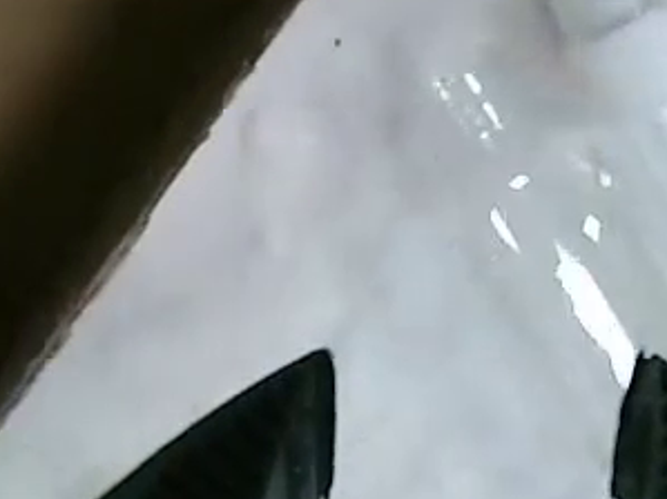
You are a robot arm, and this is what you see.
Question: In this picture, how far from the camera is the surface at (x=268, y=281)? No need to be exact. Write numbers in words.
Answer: twenty-one centimetres

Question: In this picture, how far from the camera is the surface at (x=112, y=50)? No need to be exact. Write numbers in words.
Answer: twenty centimetres

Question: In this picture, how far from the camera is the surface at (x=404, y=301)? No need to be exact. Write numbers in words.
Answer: twenty-one centimetres

